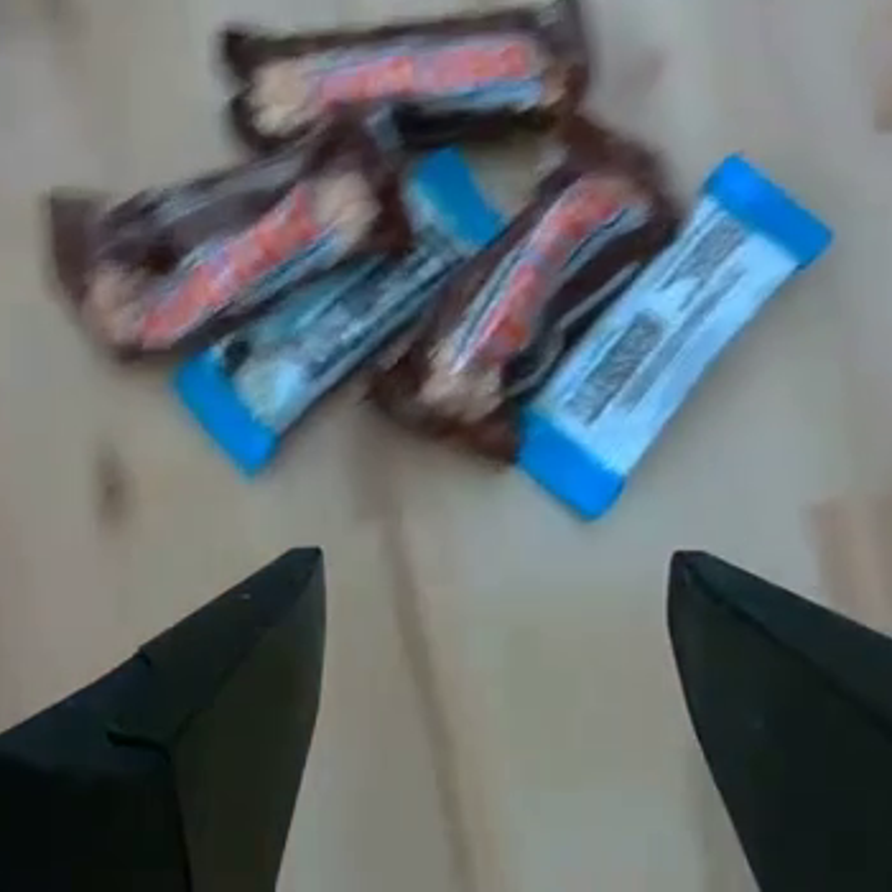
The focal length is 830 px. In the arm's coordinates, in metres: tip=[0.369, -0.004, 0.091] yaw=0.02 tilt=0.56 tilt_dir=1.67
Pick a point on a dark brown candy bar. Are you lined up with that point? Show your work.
Dark brown candy bar: at (533, 289)
Going straight down, the gripper lands at: (490, 598)
Offset right in the picture ≈ 0.011 m
Offset up in the picture ≈ 0.073 m
Picture right, in the arm's axes = (cos(yaw), sin(yaw)) = (cos(0.02), sin(0.02)) = (1.000, 0.020)
Picture up, in the arm's axes = (-sin(yaw), cos(yaw)) = (-0.020, 1.000)
Move = offset right · picture right + offset up · picture up = 0.011 · (1.000, 0.020) + 0.073 · (-0.020, 1.000) = (0.010, 0.073) m
Target = tip + move = (0.369, -0.004) + (0.010, 0.073) = (0.379, 0.069) m
Distance to move = √(0.010² + 0.073²) = 0.074 m
Lined up (within 0.02 m)? 0.074 ≥ 0.02, so no
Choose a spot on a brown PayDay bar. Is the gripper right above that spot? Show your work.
Brown PayDay bar: at (477, 75)
Going straight down, the gripper lands at: (490, 598)
Offset right in the picture ≈ 0.000 m
Offset up in the picture ≈ 0.130 m
Picture right, in the arm's axes = (cos(yaw), sin(yaw)) = (cos(0.02), sin(0.02)) = (1.000, 0.020)
Picture up, in the arm's axes = (-sin(yaw), cos(yaw)) = (-0.020, 1.000)
Move = offset right · picture right + offset up · picture up = 0.000 · (1.000, 0.020) + 0.130 · (-0.020, 1.000) = (-0.003, 0.130) m
Target = tip + move = (0.369, -0.004) + (-0.003, 0.130) = (0.366, 0.126) m
Distance to move = √((-0.003)² + 0.130²) = 0.130 m
Lined up (within 0.02 m)? 0.130 ≥ 0.02, so no
